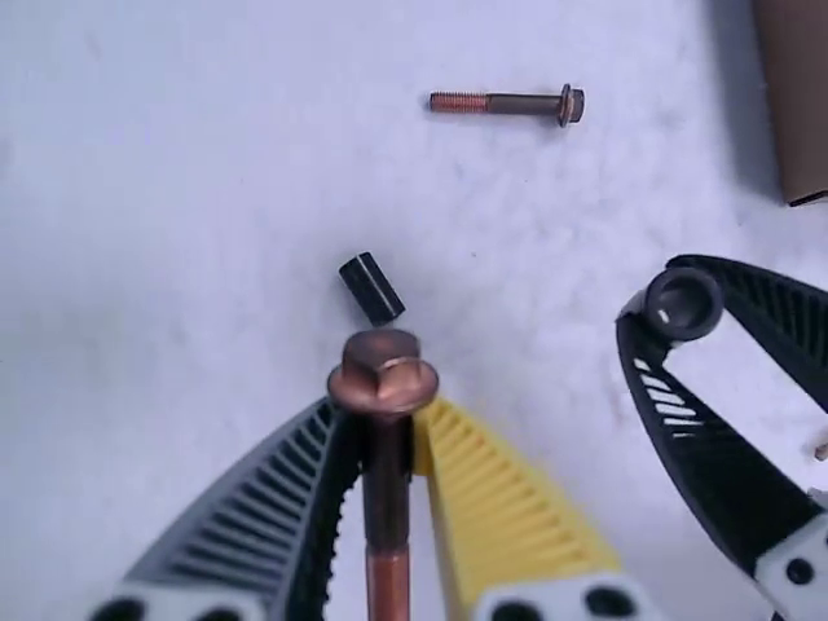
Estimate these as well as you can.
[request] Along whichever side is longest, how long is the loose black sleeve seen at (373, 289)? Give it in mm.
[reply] 35 millimeters.
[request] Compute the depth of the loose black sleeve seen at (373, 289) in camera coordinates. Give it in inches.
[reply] 11 inches.
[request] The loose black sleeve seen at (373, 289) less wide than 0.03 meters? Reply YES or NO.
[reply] YES.
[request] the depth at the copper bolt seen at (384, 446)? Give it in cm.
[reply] 11 centimeters.
